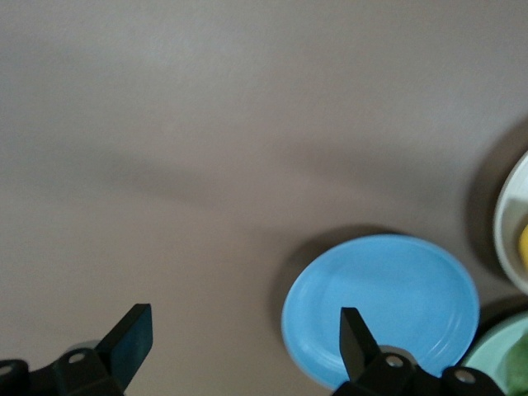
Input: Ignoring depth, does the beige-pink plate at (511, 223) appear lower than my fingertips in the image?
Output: No.
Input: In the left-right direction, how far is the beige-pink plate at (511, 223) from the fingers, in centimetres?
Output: Estimate: 24.5 centimetres right.
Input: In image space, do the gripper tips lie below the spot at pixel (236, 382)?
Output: No.
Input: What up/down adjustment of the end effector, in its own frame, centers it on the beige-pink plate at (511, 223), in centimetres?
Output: It's 2.8 centimetres up.
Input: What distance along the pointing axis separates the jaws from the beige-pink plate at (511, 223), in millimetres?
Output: 142 millimetres or so.
